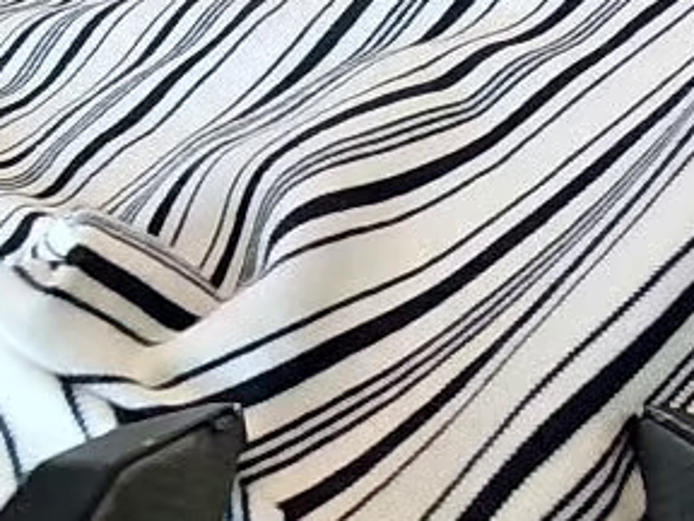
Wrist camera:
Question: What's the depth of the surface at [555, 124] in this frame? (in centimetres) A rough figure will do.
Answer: It's about 13 centimetres away.

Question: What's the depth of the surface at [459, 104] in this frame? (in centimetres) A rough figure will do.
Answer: It's about 14 centimetres away.

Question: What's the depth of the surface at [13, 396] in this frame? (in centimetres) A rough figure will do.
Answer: It's about 11 centimetres away.

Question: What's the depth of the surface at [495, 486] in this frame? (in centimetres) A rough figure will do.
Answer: It's about 10 centimetres away.

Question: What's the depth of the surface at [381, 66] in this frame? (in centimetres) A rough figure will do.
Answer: It's about 16 centimetres away.

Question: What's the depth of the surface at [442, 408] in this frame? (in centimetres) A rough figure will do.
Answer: It's about 10 centimetres away.

